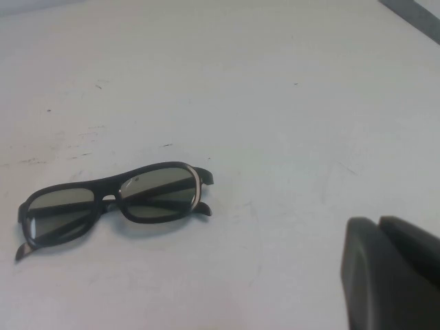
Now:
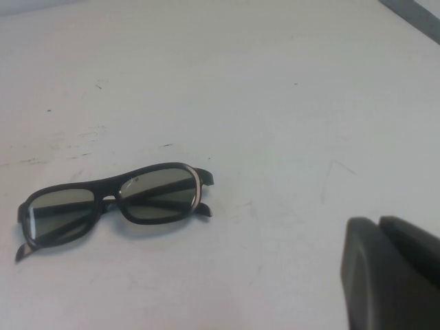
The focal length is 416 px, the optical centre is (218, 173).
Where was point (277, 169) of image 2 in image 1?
[277, 169]
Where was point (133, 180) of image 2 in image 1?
[132, 179]
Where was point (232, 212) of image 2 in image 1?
[232, 212]
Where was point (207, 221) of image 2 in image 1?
[207, 220]
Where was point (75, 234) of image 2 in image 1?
[75, 233]
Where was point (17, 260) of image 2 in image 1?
[17, 260]
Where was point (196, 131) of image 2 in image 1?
[196, 131]
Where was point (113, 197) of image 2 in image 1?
[113, 197]
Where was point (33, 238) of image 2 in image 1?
[33, 238]
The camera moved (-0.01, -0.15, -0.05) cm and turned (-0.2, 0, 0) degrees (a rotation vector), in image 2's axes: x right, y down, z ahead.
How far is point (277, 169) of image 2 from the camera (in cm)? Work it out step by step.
In image 1: (277, 169)
Lens distortion: small
Corrected for the turn = (277, 169) rotated by (0.2, 0, 0) degrees = (277, 168)
Shift in y = 168 - 169 = -1 px, too small to triangulate
Depth: about 35.0 cm
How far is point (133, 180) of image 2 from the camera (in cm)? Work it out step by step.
In image 1: (132, 179)
Lens distortion: small
Corrected for the turn = (132, 179) rotated by (0.2, 0, 0) degrees = (132, 178)
Shift in y = 178 - 180 = -2 px, too small to triangulate
Depth: about 34.2 cm
